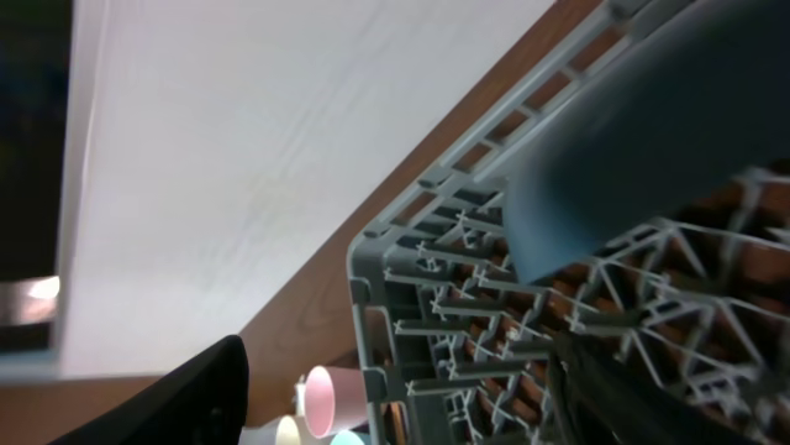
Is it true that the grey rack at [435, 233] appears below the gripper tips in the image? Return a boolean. false
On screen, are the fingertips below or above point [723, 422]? above
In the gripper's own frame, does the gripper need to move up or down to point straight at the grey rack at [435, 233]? down
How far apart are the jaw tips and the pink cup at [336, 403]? 38.8 cm
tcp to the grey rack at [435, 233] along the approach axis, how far 32.0 cm
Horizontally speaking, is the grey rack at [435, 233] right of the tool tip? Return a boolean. true
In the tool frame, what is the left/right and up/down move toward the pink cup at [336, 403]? 6.2 cm left; 29.5 cm down
